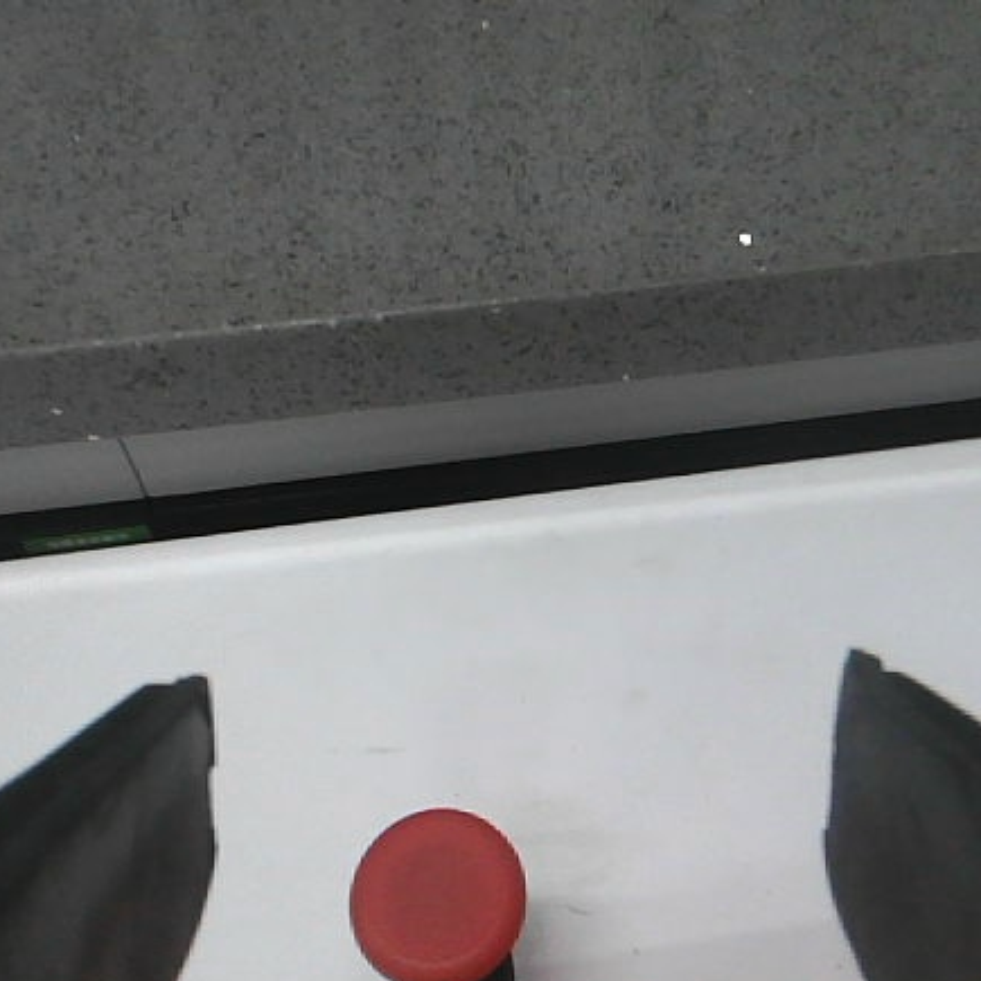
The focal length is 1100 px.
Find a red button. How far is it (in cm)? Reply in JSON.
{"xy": [436, 900], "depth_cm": 24.1}
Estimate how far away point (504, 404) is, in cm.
38.0
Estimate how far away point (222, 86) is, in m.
0.418
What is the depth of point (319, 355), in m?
0.340
